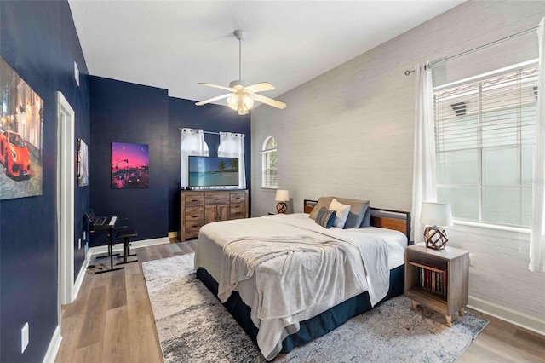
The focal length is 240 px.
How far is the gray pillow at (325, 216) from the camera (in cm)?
332.0
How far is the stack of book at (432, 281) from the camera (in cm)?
253.3
